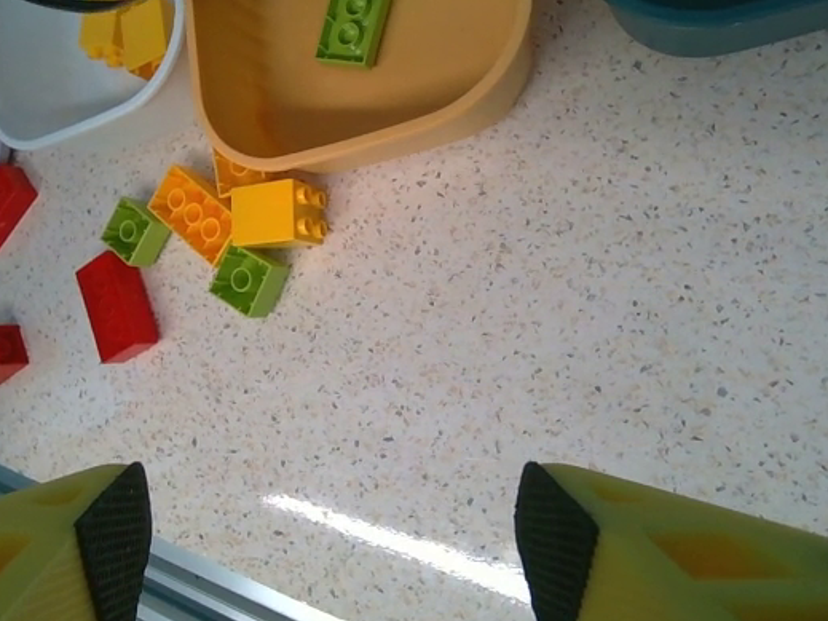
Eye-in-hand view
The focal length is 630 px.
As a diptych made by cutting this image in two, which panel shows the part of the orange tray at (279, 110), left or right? left
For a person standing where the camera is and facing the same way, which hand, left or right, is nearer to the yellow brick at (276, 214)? left
